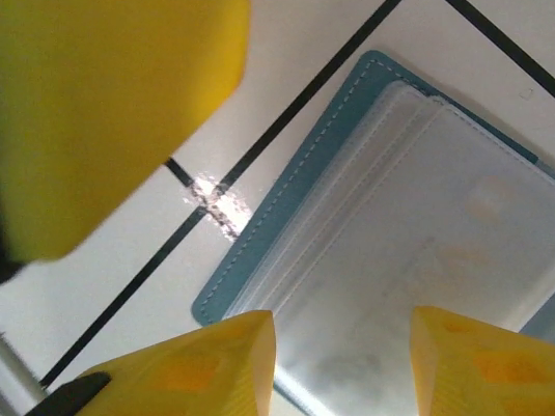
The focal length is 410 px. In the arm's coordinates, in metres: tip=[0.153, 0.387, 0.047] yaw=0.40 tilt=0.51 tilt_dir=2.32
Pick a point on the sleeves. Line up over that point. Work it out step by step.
Sleeves: at (436, 249)
Spot straight below the gripper: (358, 298)
Offset right in the picture ≈ 0.023 m
Offset up in the picture ≈ 0.014 m
Picture right, in the arm's axes = (cos(yaw), sin(yaw)) = (cos(0.40), sin(0.40)) = (0.921, 0.389)
Picture up, in the arm's axes = (-sin(yaw), cos(yaw)) = (-0.389, 0.921)
Move = offset right × picture right + offset up × picture up = 0.023 × (0.921, 0.389) + 0.014 × (-0.389, 0.921) = (0.016, 0.022) m
Target = tip + move = (0.153, 0.387) + (0.016, 0.022) = (0.169, 0.409) m
Length of the move = √(0.016² + 0.022²) = 0.027 m
Lined up before the move (within 0.02 m)? 0.027 ≥ 0.02, so no
